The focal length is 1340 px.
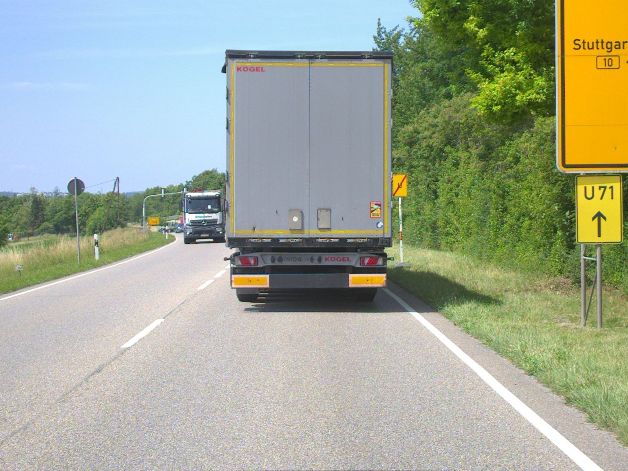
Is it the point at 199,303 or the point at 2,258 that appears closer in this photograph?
the point at 199,303

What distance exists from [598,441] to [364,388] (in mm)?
3066

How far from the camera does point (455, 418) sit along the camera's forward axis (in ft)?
33.7

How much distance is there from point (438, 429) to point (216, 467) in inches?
83.4

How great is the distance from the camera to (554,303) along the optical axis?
885 inches

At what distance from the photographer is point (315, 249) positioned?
23386mm

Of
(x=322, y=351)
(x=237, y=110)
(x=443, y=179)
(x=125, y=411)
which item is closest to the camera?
(x=125, y=411)

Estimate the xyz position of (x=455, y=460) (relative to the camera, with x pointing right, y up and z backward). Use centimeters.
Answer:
(89, -140, -846)

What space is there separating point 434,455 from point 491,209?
31007 millimetres

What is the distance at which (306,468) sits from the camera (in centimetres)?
820

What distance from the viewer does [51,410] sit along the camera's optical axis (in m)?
10.6

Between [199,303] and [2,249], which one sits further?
[2,249]

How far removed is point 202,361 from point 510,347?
3.52 m

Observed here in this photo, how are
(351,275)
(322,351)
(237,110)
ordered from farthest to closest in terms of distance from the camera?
(351,275) → (237,110) → (322,351)

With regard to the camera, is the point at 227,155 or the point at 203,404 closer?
the point at 203,404

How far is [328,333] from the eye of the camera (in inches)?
675

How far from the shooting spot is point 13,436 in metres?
9.31

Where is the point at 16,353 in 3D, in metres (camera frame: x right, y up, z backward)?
(-3.35, -1.32, -15.20)

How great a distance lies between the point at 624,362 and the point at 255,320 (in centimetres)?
733

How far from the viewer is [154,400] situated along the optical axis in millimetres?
11046

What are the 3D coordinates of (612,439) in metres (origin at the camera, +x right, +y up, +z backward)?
(2.06, -1.40, -9.27)

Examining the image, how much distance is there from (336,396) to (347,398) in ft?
0.45

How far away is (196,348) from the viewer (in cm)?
1510
